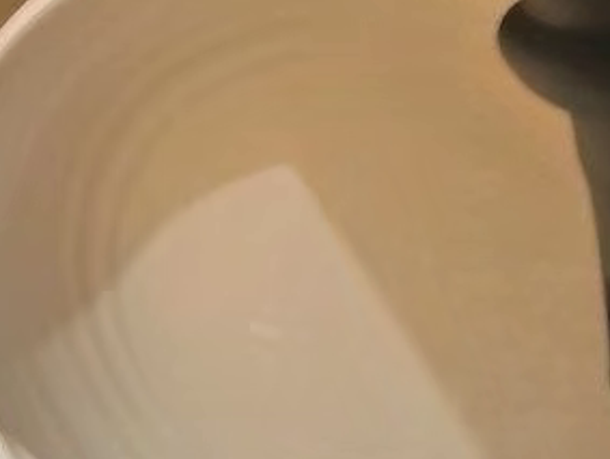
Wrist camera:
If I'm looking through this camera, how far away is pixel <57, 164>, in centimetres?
15.7 centimetres

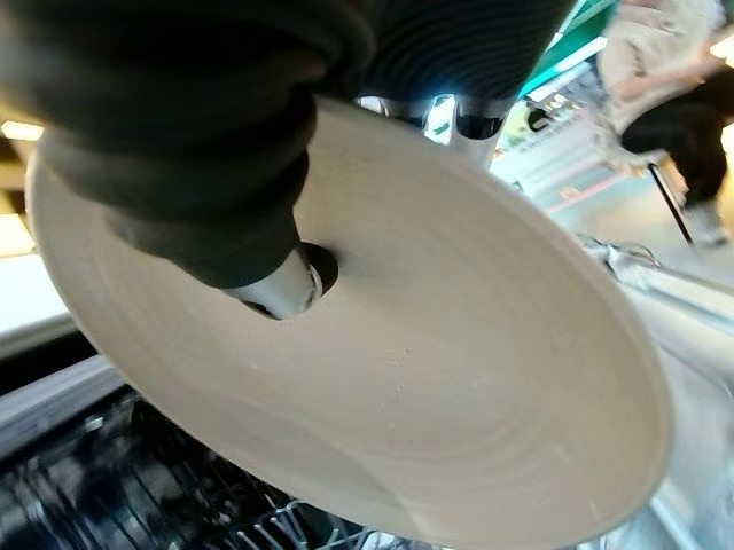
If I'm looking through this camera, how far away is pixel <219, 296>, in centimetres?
14.4 centimetres

